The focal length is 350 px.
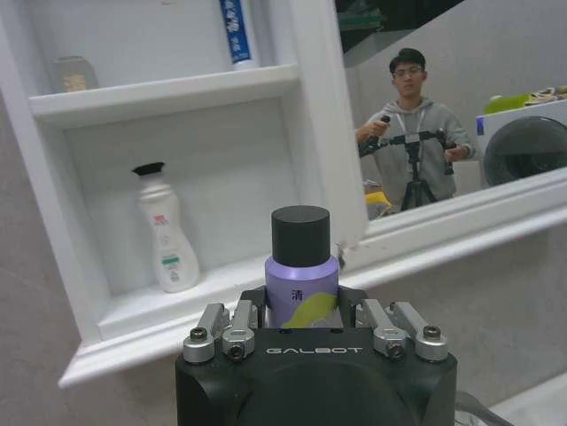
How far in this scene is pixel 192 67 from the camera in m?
0.421

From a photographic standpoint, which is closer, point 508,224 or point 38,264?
point 38,264

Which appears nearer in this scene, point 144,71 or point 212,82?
point 212,82

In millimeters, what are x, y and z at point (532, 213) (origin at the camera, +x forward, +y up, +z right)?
(467, 7, 332)

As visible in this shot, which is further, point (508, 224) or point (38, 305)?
point (508, 224)

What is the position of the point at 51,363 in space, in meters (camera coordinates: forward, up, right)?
(0.415, -0.173, -0.280)

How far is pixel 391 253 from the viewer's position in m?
0.410

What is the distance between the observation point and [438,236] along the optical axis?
42.5cm

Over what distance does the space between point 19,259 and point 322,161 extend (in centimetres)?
35.7

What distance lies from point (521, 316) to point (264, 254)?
506 millimetres

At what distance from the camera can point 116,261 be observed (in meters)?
0.422

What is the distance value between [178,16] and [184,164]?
0.171 m

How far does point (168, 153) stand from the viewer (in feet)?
1.410

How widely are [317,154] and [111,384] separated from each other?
380 millimetres

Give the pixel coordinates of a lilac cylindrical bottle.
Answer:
[301, 278]

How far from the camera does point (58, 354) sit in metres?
0.416

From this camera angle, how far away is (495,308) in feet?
2.026

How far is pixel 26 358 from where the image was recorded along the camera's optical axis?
0.407 m
